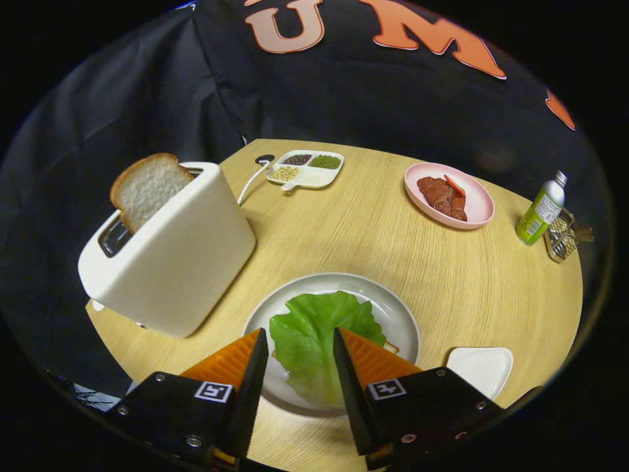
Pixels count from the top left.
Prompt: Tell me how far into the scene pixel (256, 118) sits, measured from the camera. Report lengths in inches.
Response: Somewhere near 31.7 in.

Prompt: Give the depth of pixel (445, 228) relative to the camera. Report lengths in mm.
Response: The depth is 334 mm.

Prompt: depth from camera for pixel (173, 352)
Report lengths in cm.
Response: About 21.1 cm from the camera.

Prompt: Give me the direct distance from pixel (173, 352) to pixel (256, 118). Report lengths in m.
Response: Roughly 0.998 m.

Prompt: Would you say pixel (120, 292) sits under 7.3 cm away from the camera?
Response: No

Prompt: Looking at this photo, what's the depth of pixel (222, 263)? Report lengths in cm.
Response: Approximately 25.5 cm.

